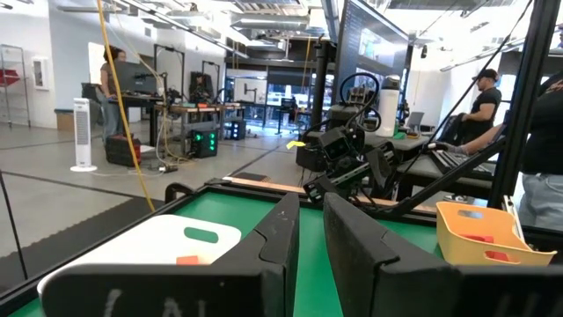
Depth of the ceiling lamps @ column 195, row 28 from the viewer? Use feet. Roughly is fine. 17
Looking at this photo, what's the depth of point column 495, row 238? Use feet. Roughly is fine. 2
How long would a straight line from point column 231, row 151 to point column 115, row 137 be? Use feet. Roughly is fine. 6
